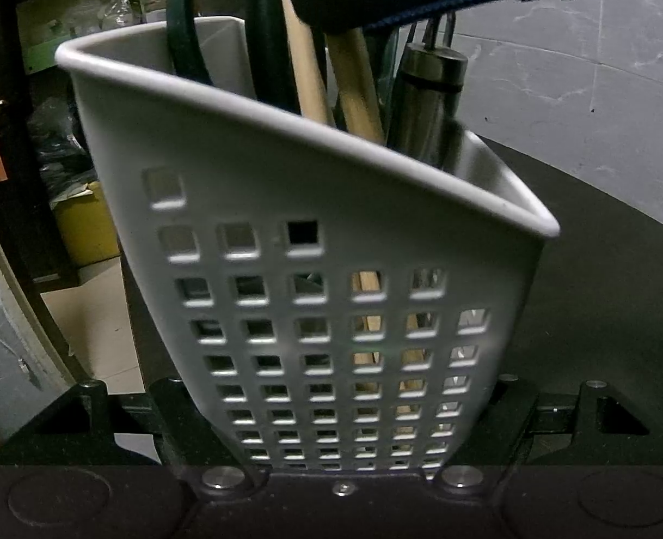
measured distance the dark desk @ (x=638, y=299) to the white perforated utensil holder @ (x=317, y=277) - 29.2cm
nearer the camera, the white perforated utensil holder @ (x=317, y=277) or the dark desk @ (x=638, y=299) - The white perforated utensil holder
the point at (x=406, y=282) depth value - 6.4cm
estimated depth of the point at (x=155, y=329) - 24.8cm
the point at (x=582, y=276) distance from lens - 27.2cm
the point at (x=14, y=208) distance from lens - 125.4cm
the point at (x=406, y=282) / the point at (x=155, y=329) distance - 22.7cm
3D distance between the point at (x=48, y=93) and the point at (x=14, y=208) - 59.5cm
